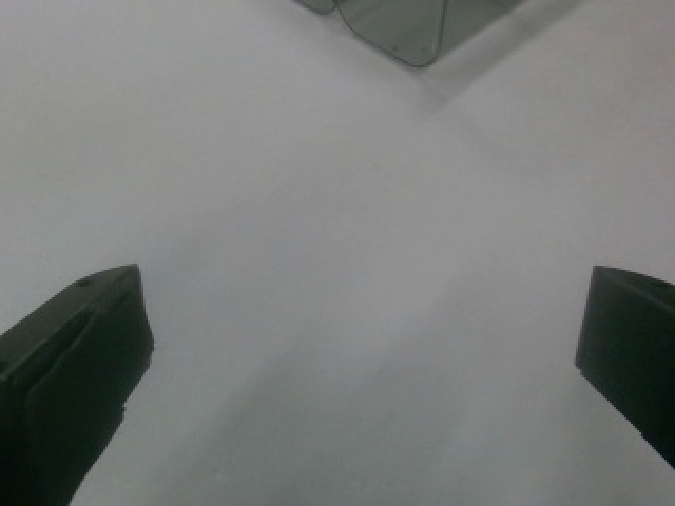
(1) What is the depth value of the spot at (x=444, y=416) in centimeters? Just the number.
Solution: 12.7
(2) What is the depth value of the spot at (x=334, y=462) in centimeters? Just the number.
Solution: 12.2
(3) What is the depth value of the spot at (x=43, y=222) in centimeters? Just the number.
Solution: 16.7
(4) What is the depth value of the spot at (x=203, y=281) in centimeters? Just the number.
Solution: 15.1
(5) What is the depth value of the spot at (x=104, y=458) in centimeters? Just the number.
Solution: 12.4
